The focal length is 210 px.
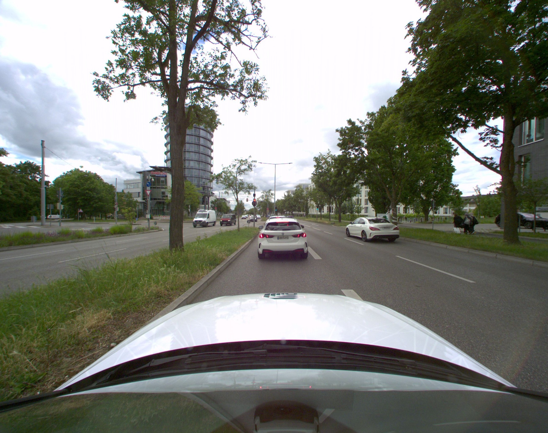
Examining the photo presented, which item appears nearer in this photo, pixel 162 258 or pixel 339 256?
pixel 162 258

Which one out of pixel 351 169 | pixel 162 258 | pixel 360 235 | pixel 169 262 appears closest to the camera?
pixel 169 262

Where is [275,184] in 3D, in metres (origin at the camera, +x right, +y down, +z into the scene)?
(-0.50, -5.89, 39.40)

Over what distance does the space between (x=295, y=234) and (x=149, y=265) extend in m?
4.24

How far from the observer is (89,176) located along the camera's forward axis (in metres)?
48.3

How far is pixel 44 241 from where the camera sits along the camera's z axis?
12274 mm

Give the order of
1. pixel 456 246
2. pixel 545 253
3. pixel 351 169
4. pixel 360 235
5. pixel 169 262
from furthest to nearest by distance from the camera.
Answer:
1. pixel 351 169
2. pixel 360 235
3. pixel 456 246
4. pixel 545 253
5. pixel 169 262

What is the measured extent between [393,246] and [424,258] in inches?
104

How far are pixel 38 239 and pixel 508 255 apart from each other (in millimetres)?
22080

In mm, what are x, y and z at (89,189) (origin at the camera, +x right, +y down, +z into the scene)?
(-44136, -5912, 47957)

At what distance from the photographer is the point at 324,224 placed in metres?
32.6

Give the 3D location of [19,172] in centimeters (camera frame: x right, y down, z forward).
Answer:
(-6955, -1129, 5524)

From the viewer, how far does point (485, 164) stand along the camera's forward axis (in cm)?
924

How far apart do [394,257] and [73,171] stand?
71777 millimetres

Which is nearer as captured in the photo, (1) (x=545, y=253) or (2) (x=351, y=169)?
(1) (x=545, y=253)

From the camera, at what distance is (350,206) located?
60826 mm

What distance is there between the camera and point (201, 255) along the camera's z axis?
6432 millimetres

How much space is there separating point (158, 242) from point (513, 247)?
652 inches

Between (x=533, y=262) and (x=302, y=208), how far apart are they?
222ft

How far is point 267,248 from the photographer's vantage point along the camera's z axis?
271 inches

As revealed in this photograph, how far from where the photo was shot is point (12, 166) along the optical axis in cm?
4978

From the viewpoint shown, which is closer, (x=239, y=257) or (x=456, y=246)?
(x=239, y=257)

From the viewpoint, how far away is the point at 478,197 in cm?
3167
